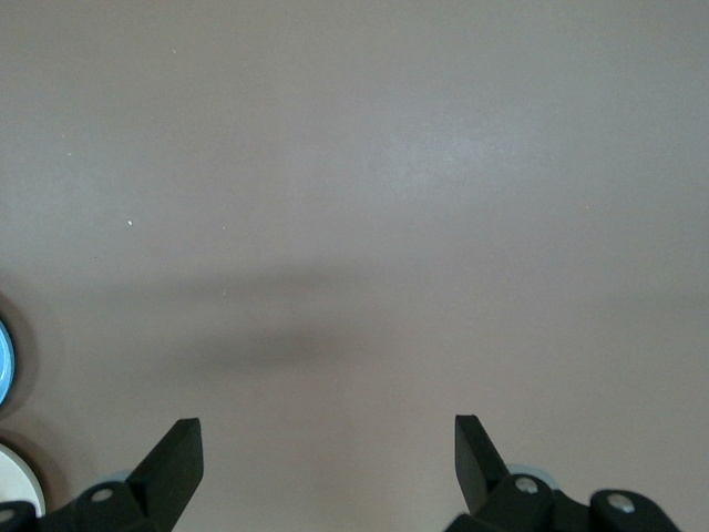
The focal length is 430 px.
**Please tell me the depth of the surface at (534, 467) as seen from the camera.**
Looks like 56.1 centimeters.

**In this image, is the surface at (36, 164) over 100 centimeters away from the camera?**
no

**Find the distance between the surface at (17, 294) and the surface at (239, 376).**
approx 30.4 centimeters

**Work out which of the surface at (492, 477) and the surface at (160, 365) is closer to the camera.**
The surface at (492, 477) is nearer the lens.

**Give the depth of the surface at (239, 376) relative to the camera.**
That's 55.3 centimeters.

